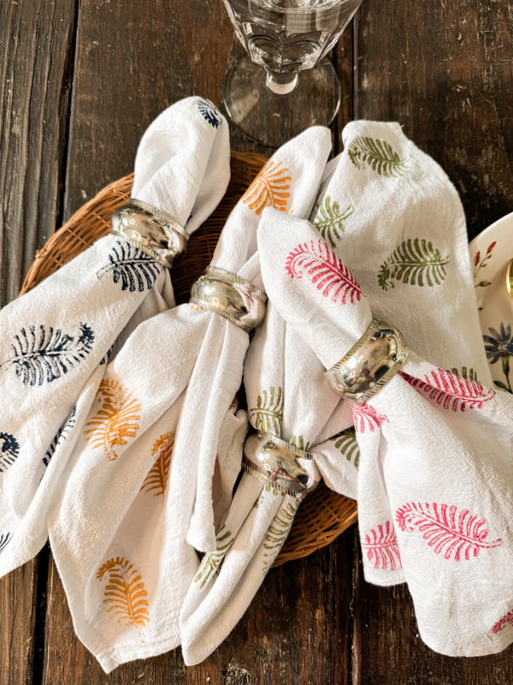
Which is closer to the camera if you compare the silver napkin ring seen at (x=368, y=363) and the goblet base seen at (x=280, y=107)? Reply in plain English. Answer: Of the two, the silver napkin ring seen at (x=368, y=363) and the goblet base seen at (x=280, y=107), the one nearest the camera is the silver napkin ring.
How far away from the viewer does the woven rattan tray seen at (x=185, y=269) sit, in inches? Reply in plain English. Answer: From the viewpoint of this photo, the woven rattan tray seen at (x=185, y=269) is 24.5 inches away.
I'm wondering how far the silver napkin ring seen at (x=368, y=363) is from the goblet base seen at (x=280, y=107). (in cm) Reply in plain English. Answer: The real-world distance between the goblet base seen at (x=280, y=107) and the silver napkin ring seen at (x=368, y=363) is approximately 22.1 centimetres.
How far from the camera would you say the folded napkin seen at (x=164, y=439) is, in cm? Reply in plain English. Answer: The z-distance from the camera to the folded napkin seen at (x=164, y=439) is 56.4 centimetres.
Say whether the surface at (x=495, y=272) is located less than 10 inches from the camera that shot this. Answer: no
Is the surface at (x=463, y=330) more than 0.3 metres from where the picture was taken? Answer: yes
